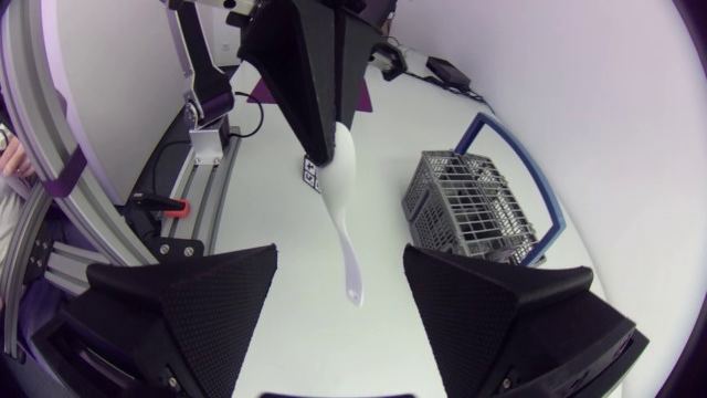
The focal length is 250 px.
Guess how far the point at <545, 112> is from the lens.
0.61 m or so.

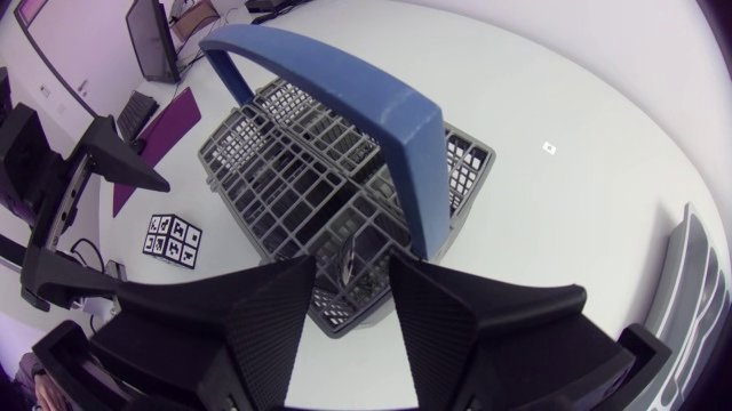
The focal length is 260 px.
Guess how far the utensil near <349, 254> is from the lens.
0.14 m or so.

